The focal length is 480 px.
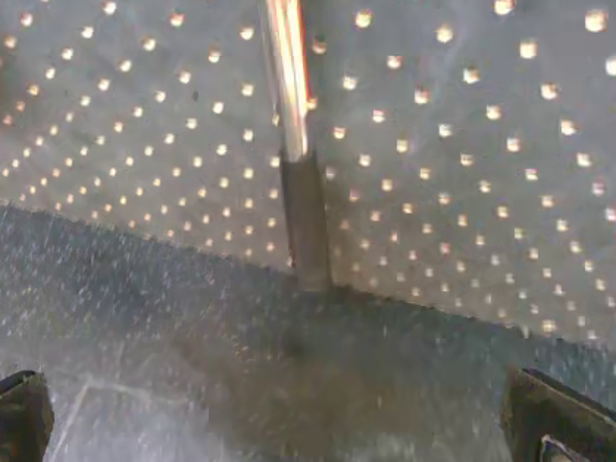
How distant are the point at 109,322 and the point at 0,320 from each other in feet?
0.219

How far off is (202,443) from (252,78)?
19.1 centimetres

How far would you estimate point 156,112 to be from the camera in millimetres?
209

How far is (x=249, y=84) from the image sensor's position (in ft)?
0.618

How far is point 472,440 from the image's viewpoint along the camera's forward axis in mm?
267

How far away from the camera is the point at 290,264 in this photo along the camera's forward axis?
0.293 meters

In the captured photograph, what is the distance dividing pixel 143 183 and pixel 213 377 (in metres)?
0.117

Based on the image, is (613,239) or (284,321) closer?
(613,239)

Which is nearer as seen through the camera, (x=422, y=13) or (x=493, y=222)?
(x=422, y=13)

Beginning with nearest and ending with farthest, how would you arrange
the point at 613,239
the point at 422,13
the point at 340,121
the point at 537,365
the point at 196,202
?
the point at 422,13 < the point at 340,121 < the point at 613,239 < the point at 196,202 < the point at 537,365

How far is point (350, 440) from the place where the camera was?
0.862ft

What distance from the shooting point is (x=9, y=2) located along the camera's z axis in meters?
0.175

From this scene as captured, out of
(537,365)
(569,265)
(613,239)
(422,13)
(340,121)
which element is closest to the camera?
(422,13)

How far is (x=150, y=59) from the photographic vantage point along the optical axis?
0.185 meters

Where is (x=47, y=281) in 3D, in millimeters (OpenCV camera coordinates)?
(-164, 32, 292)

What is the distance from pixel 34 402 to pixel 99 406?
19.5 centimetres

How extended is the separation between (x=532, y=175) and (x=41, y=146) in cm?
24.0

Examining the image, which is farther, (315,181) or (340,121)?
(315,181)

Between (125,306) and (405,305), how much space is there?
0.171 m

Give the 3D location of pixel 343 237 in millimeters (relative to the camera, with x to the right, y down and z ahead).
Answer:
(18, 4, 258)

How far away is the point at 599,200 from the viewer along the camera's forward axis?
197mm

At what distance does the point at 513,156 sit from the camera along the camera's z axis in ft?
0.615

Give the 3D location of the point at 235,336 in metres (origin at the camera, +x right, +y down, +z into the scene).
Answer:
(-0.043, 0.062, 0.284)
